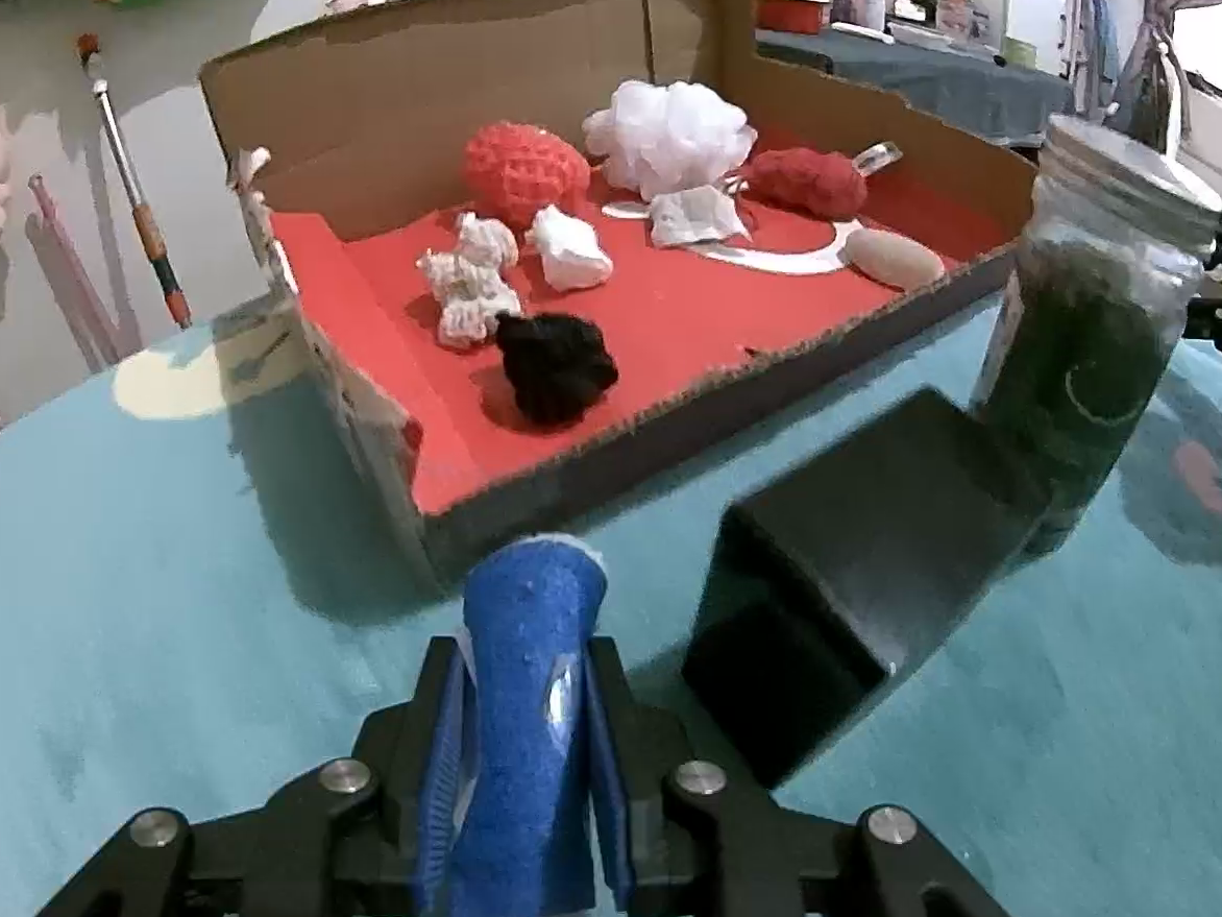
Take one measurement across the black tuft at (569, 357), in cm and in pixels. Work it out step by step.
Actual size: about 3.6 cm
Edge pixels: (505, 381), (605, 344)
Size in the image = sqrt((605 - 505)^2 + (381 - 344)^2) = 107 px
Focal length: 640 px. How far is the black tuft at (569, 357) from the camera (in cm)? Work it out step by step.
Depth = focal length * actual size / size in the image = 640 * 3.6 / 107 = 21.5 cm
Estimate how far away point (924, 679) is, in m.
0.14
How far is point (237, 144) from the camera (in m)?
0.28
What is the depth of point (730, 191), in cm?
34.6
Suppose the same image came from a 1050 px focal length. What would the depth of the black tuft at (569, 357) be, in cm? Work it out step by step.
Depth = focal length * actual size / size in the image = 1050 * 3.6 / 107 = 35.3 cm
